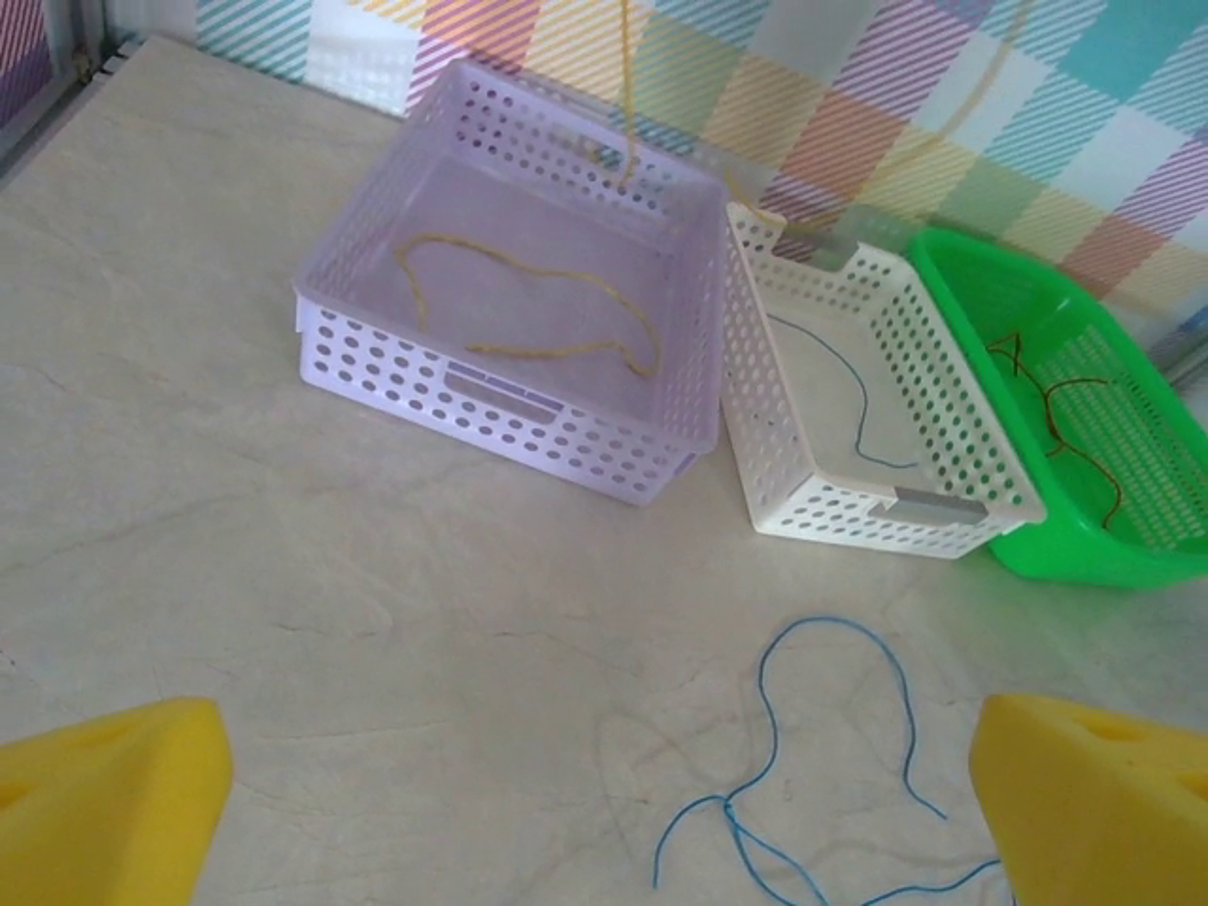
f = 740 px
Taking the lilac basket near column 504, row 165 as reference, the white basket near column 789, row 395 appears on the right side in the photo.
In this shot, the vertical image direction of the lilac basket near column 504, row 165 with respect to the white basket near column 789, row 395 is up.
